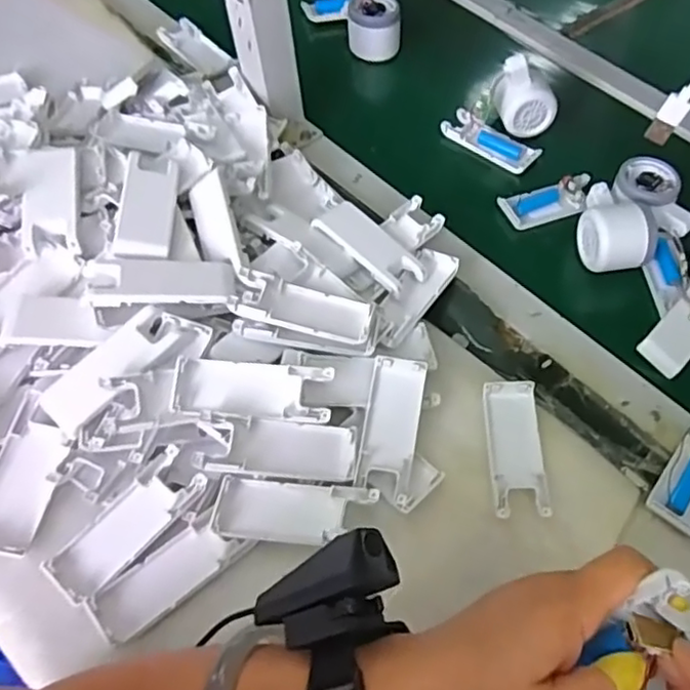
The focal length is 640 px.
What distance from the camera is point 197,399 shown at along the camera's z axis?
459mm

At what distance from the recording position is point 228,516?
17.14 inches

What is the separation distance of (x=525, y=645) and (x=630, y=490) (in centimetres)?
22.9

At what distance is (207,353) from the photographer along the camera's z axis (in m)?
0.486

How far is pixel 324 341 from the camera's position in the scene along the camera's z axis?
485 millimetres

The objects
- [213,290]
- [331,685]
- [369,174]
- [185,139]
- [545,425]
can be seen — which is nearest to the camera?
[331,685]

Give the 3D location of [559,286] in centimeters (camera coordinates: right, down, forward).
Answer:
(21.3, -5.7, 60.5)

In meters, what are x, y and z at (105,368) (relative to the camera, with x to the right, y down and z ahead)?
(-0.161, 0.017, 0.474)

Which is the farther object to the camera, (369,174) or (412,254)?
(369,174)

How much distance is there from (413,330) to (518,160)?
0.830ft

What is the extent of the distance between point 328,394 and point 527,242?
264mm

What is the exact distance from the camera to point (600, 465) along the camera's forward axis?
0.445 m

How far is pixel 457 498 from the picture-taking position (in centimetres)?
42.9

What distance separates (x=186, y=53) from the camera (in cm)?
75.8

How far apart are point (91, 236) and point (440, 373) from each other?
292 millimetres

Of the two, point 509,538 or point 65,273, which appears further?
point 65,273

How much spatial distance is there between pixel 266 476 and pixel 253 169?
27.7 cm

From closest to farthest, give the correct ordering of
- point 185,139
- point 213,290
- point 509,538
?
point 509,538 < point 213,290 < point 185,139

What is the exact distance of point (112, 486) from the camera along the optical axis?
453 mm

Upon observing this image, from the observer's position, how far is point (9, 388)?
490 mm

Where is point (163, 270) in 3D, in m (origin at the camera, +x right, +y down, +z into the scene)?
(-0.131, -0.055, 0.511)

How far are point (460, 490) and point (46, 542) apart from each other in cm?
27.1
